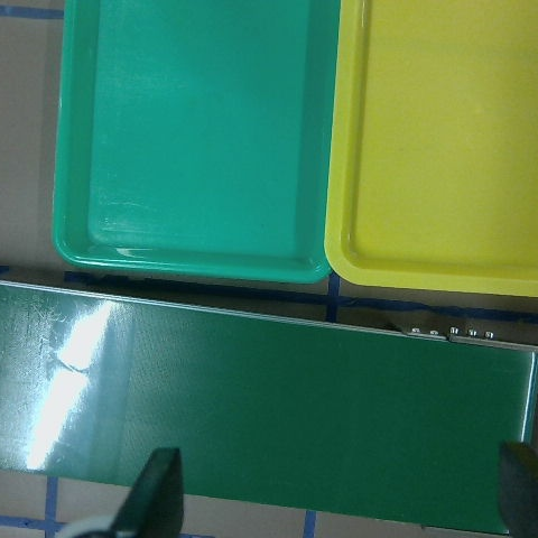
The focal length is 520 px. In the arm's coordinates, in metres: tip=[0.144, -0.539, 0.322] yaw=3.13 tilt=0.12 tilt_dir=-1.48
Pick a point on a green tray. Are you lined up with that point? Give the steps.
Green tray: pixel (197, 101)
Where the gripper would land: (319, 349)
Offset right in the image ≈ -0.106 m
Offset up in the image ≈ 0.221 m
Image right, in the arm's axes = (cos(yaw), sin(yaw)) = (cos(3.13), sin(3.13)) = (-1.000, 0.012)
Image up, in the arm's axes = (-sin(yaw), cos(yaw)) = (-0.012, -1.000)
Move = offset right × image right + offset up × image up = -0.106 × (-1.000, 0.012) + 0.221 × (-0.012, -1.000) = (0.103, -0.222) m
Target = tip + move = (0.144, -0.539) + (0.103, -0.222) = (0.247, -0.761) m
Distance to move = √(0.103² + (-0.222)²) = 0.245 m
Lined up (within 0.02 m)? 0.245 ≥ 0.02, so no
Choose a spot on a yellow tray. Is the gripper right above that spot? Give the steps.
Yellow tray: pixel (487, 117)
Where the gripper would land: (319, 349)
Offset right in the image ≈ 0.160 m
Offset up in the image ≈ 0.202 m
Image right, in the arm's axes = (cos(yaw), sin(yaw)) = (cos(3.13), sin(3.13)) = (-1.000, 0.012)
Image up, in the arm's axes = (-sin(yaw), cos(yaw)) = (-0.012, -1.000)
Move = offset right × image right + offset up × image up = 0.160 × (-1.000, 0.012) + 0.202 × (-0.012, -1.000) = (-0.162, -0.200) m
Target = tip + move = (0.144, -0.539) + (-0.162, -0.200) = (-0.018, -0.739) m
Distance to move = √((-0.162)² + (-0.200)²) = 0.257 m
Lined up (within 0.02 m)? 0.257 ≥ 0.02, so no
